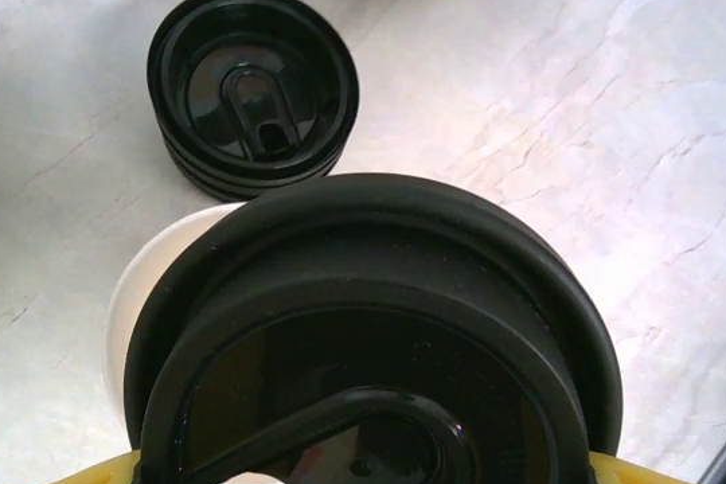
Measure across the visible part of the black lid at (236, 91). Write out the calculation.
Actual span ~ 8.8 cm
Edge pixels: (158, 117), (348, 55)
Span in pixels = sqrt((348 - 158)**2 + (117 - 55)**2) = 200 px
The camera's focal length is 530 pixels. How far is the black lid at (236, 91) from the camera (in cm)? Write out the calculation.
Depth = focal length * actual span / span in pixels = 530 * 8.8 / 200 = 23.3 cm
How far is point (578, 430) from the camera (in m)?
0.078
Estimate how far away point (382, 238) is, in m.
0.083
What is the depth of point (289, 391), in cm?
8.3
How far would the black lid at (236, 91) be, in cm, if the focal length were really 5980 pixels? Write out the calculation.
Depth = focal length * actual span / span in pixels = 5980 * 8.8 / 200 = 263.1 cm
